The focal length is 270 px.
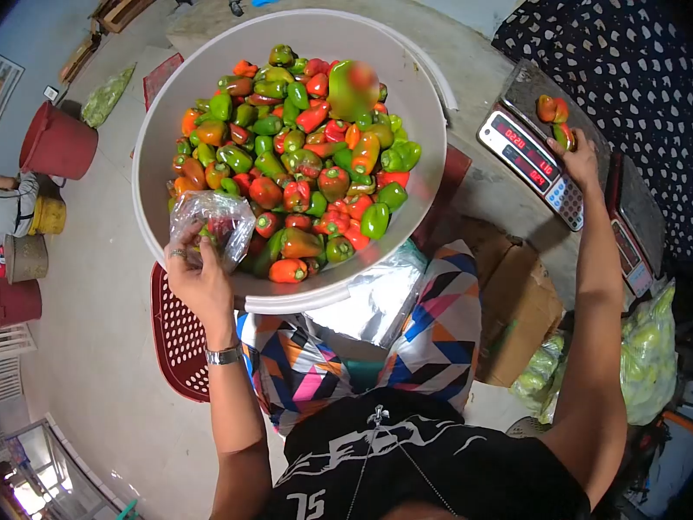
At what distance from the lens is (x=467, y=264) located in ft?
1.643

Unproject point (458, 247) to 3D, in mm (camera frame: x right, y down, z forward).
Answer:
(234, -26, 524)

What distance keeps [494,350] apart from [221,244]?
84.8cm

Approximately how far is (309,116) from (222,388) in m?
0.484

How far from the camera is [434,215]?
555 mm

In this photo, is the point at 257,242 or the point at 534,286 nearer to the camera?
the point at 257,242

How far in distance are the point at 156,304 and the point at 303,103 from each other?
2.081 feet

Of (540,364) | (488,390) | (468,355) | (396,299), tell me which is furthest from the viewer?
(488,390)

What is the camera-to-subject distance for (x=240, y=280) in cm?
48.2

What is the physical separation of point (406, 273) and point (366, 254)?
10.6cm

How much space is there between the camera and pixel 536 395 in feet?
2.356

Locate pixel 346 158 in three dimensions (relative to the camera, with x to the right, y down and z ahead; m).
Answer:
(0.001, -0.183, 0.461)

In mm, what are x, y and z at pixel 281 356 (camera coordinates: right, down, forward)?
(-124, 186, 479)

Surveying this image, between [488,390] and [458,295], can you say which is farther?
[488,390]

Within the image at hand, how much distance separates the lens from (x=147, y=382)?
949 millimetres

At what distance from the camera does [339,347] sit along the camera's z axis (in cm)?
71.8

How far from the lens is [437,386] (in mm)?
432

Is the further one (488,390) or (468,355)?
(488,390)

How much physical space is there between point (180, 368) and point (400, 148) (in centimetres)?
82.7

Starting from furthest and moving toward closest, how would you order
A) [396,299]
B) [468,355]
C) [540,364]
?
[540,364] → [396,299] → [468,355]

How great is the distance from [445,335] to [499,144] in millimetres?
404

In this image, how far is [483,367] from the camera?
758mm

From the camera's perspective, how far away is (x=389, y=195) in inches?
17.60
